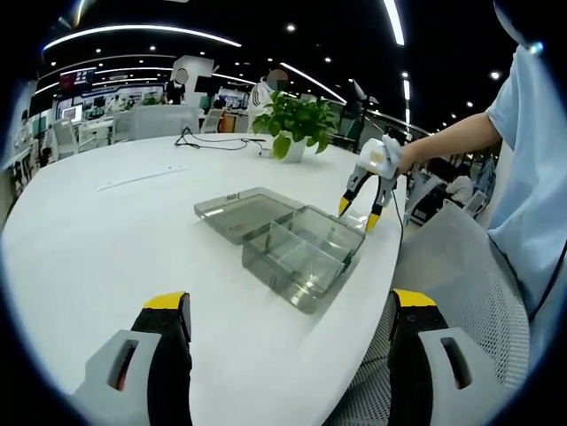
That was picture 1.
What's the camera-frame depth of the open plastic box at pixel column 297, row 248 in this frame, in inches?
Seen from the camera, the open plastic box at pixel column 297, row 248 lies at a depth of 9.4 inches.
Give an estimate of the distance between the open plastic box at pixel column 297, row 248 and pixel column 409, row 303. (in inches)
Pixel column 409, row 303 lies at a distance from the open plastic box at pixel column 297, row 248 of about 6.6 inches.
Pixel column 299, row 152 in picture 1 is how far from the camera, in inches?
From where the picture was taken, pixel column 299, row 152 in picture 1 is about 29.9 inches away.
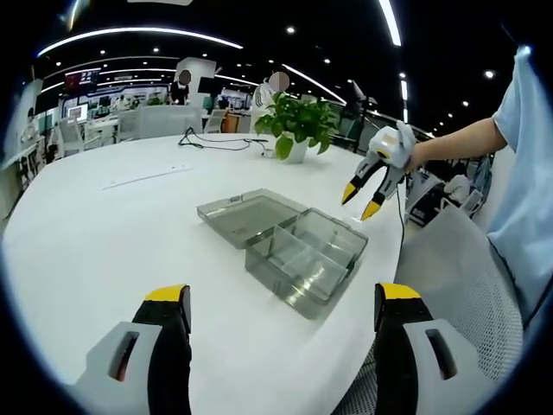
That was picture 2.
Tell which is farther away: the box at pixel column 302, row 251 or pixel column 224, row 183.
Comparing pixel column 224, row 183 and the box at pixel column 302, row 251, the more distant object is pixel column 224, row 183.
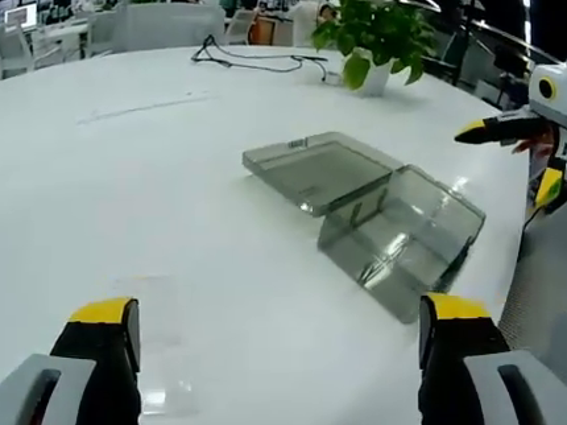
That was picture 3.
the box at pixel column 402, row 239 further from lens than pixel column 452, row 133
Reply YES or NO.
NO
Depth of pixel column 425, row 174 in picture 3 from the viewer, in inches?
Pixel column 425, row 174 in picture 3 has a depth from the camera of 11.7 inches.
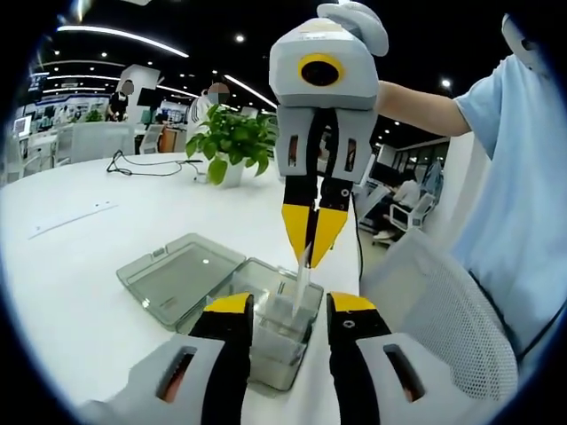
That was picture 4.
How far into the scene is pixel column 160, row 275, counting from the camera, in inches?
In camera coordinates, pixel column 160, row 275 has a depth of 7.7 inches.
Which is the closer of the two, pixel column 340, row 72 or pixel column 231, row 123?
Of pixel column 340, row 72 and pixel column 231, row 123, the one in front from the camera's view is pixel column 340, row 72.
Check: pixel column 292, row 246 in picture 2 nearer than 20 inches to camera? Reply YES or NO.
YES
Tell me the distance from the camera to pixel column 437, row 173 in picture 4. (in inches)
From where the picture was taken, pixel column 437, row 173 in picture 4 is about 79.9 inches away.
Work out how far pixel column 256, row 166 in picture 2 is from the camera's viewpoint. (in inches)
The z-distance from the camera to pixel column 256, row 166 in picture 2 is 24.4 inches.
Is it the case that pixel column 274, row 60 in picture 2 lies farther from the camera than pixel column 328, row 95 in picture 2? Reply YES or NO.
NO
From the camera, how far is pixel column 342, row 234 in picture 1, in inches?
Along the camera's viewing axis, pixel column 342, row 234 in picture 1 is 12.0 inches out.
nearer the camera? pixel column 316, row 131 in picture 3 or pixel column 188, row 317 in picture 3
Checking pixel column 316, row 131 in picture 3 against pixel column 188, row 317 in picture 3, the one with less depth is pixel column 188, row 317 in picture 3.
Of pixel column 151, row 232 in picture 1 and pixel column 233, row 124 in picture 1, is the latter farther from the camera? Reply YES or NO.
YES
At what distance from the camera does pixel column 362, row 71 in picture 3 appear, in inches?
The distance from the camera to pixel column 362, row 71 in picture 3 comes out to 24.2 inches.
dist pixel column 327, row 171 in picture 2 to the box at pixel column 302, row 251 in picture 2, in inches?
The distance from pixel column 327, row 171 in picture 2 to the box at pixel column 302, row 251 in picture 2 is 24.3 inches.
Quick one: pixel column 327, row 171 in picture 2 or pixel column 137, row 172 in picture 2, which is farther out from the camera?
Of the pair pixel column 137, row 172 in picture 2 and pixel column 327, row 171 in picture 2, the one farther out is pixel column 327, row 171 in picture 2.
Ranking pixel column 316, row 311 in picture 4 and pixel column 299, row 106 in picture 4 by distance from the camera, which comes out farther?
For pixel column 316, row 311 in picture 4 versus pixel column 299, row 106 in picture 4, the deeper object is pixel column 316, row 311 in picture 4.
